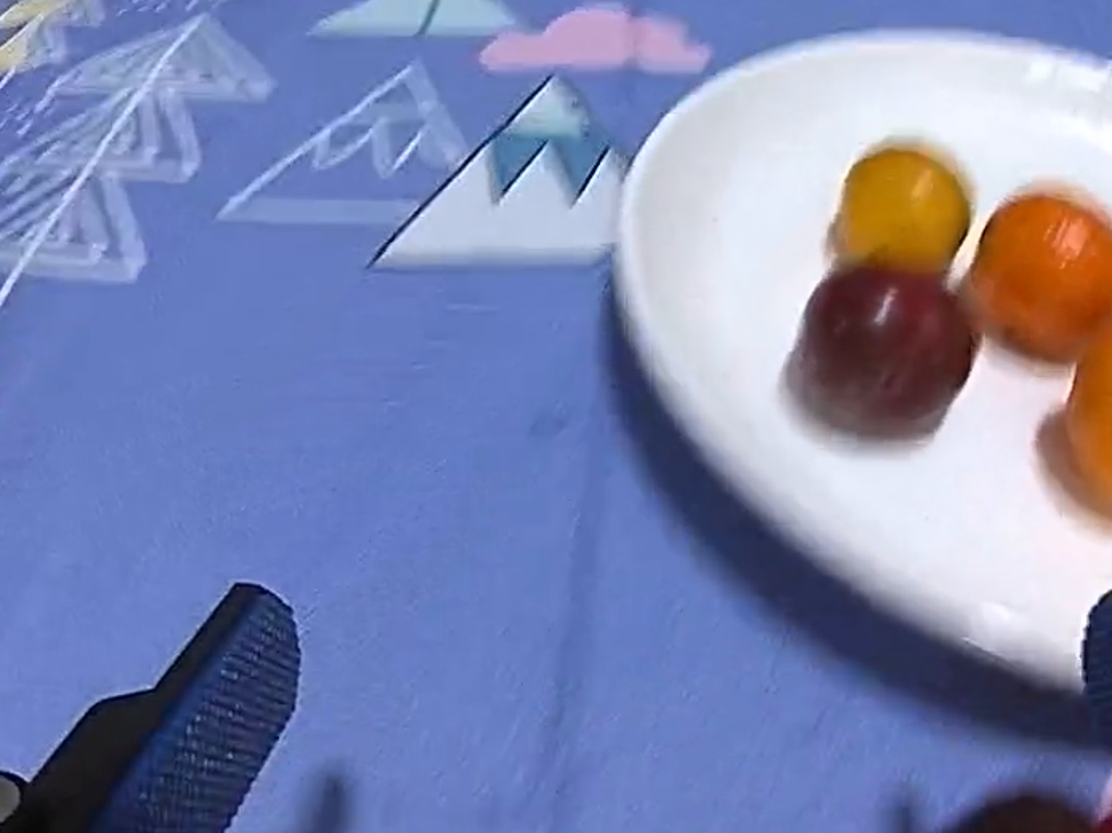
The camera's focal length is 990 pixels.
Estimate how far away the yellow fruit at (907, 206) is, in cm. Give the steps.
Physical span ≈ 3.5 cm
Endpoints: (840, 200), (971, 213)
Span in pixels = √((971 − 840)² + (213 − 200)²) = 132 px
Depth = focal length × physical span ÷ span in pixels = 990 × 3.5 ÷ 132 = 26.2 cm
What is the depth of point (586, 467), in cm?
22.7
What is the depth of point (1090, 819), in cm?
13.6
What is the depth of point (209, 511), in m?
0.21
